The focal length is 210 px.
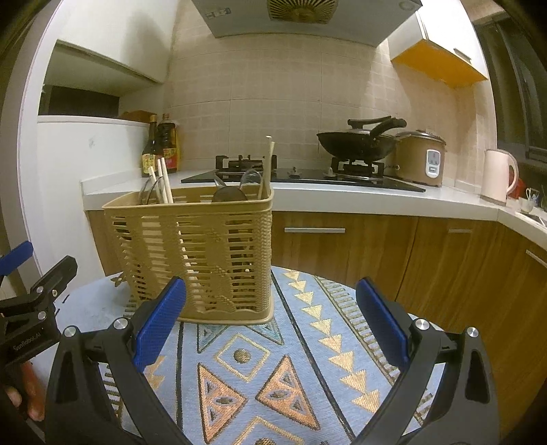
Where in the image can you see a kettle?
[499, 175]

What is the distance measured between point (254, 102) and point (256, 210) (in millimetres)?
922

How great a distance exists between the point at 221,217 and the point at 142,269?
4.61 inches

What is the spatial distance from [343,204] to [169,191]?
353mm

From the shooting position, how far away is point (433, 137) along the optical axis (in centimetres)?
65.5

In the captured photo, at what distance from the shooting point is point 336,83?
84.4cm

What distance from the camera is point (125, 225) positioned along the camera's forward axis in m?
0.177

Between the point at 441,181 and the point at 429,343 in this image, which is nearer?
the point at 429,343

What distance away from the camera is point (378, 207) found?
444 mm

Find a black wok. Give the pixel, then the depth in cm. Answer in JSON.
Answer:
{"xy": [359, 140], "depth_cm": 59.6}

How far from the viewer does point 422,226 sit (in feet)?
1.552

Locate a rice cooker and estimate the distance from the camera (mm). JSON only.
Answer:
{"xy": [421, 157], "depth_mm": 713}

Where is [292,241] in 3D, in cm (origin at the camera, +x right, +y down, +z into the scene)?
(4.6, 4.1, 49.0)

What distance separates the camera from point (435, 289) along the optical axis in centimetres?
55.0

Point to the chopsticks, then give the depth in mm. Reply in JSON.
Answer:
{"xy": [161, 183], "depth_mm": 223}

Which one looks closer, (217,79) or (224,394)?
(224,394)

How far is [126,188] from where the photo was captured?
1.673ft

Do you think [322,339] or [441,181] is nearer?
[322,339]

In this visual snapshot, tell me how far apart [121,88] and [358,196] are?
1.214 meters

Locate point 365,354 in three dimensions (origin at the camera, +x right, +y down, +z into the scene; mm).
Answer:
(96, 135, 171)

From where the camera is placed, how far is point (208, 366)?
16.3cm
